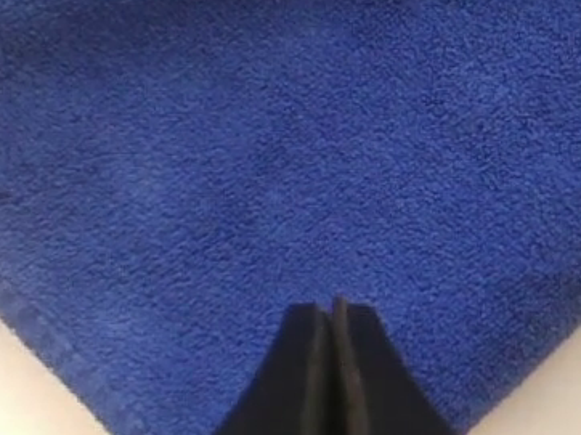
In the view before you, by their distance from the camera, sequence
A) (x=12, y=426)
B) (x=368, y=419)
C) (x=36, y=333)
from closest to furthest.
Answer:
(x=368, y=419), (x=36, y=333), (x=12, y=426)

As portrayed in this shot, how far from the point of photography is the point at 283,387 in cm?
9.2

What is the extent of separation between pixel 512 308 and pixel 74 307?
0.292 feet

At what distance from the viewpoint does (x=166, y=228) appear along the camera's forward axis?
157 mm

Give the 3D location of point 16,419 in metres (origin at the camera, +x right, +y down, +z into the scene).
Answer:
(-0.060, 0.044, 0.181)

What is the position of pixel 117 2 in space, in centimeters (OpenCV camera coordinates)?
(-3.4, -4.3, 15.6)

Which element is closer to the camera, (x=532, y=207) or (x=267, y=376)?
(x=267, y=376)

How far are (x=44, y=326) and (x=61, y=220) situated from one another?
0.77 inches

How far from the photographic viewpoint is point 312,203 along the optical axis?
164 mm

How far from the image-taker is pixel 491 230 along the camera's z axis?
6.67 inches

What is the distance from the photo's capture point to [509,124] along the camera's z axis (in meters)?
0.174

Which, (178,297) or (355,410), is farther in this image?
(178,297)

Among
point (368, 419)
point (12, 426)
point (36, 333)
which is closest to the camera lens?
point (368, 419)

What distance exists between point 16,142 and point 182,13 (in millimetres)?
41

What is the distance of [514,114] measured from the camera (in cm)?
17.4

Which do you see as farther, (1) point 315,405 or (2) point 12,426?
(2) point 12,426

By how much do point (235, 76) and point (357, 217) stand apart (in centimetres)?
3.9

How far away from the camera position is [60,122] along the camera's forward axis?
0.508 ft

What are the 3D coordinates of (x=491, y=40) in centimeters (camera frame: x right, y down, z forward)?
(4.6, -4.0, 17.6)

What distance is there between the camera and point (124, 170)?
156 mm

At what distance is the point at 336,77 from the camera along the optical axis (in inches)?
6.64

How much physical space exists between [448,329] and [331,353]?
7.1 cm

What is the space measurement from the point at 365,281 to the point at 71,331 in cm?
5.8
